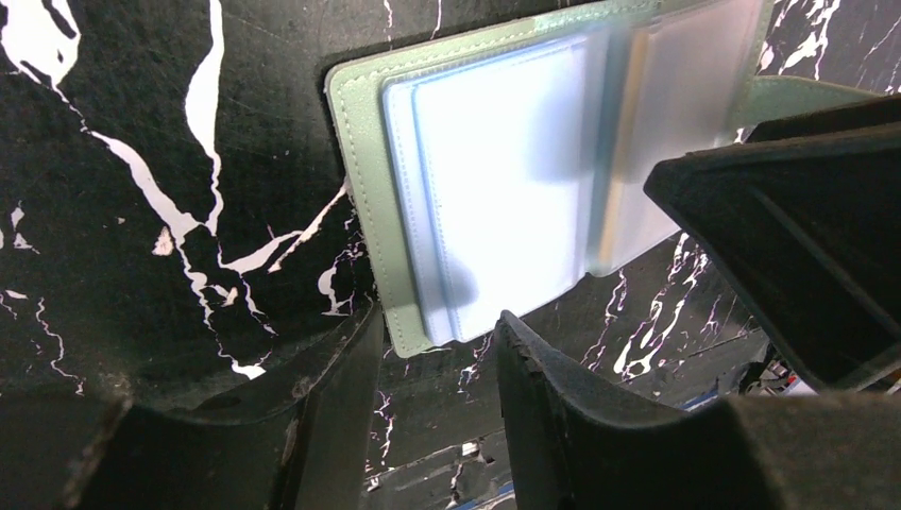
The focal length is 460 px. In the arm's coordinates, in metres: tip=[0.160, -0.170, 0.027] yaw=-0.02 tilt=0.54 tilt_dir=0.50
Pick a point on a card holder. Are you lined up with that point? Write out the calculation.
Card holder: pixel (489, 143)
Where the gripper would land: (427, 303)
Offset right in the picture ~ 0.021 m
Offset up in the picture ~ 0.051 m
Picture right, in the arm's axes = (cos(yaw), sin(yaw)) = (cos(-0.02), sin(-0.02)) = (1.000, -0.020)
Picture up, in the arm's axes = (-sin(yaw), cos(yaw)) = (0.020, 1.000)
Move = offset right * picture right + offset up * picture up = 0.021 * (1.000, -0.020) + 0.051 * (0.020, 1.000) = (0.022, 0.051) m
New position = tip + move = (0.160, -0.170) + (0.022, 0.051) = (0.182, -0.119) m
Length of the move = sqrt(0.022**2 + 0.051**2) = 0.056 m
Lined up (within 0.02 m)? 0.056 >= 0.02, so no
